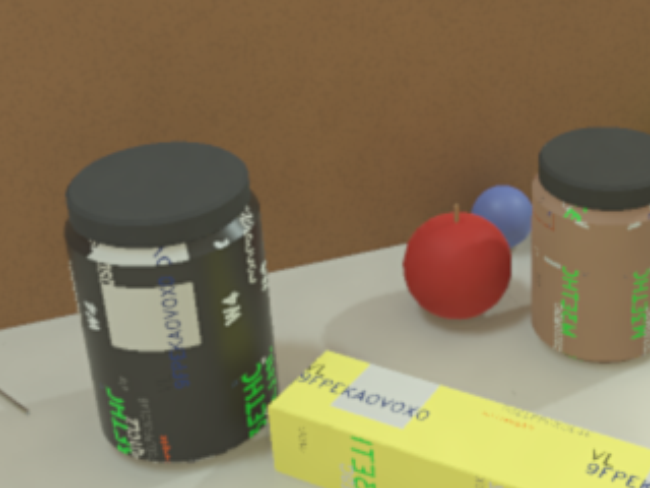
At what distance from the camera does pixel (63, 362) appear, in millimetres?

It's roughly 690 mm from the lens.

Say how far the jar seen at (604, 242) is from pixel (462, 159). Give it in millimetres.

That's roughly 171 mm.

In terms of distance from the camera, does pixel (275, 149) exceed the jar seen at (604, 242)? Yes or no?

Yes.

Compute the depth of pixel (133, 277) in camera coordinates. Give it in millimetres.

It's 548 mm away.

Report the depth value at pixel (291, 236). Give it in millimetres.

Roughly 745 mm from the viewpoint.

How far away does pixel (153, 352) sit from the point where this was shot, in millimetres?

568 mm, roughly.

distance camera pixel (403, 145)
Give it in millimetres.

It's 735 mm away.

